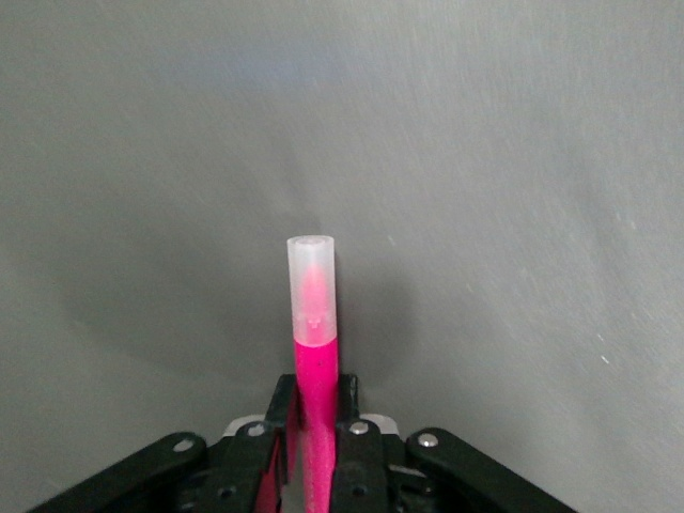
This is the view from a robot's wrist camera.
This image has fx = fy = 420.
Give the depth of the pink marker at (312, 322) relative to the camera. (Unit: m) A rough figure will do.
0.14

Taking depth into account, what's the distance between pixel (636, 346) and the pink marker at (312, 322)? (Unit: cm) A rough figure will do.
12

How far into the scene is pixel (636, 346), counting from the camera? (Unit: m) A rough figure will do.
0.15

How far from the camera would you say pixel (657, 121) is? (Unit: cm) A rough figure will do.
13

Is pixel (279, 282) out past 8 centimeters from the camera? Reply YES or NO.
YES.

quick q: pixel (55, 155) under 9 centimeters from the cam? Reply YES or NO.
NO.

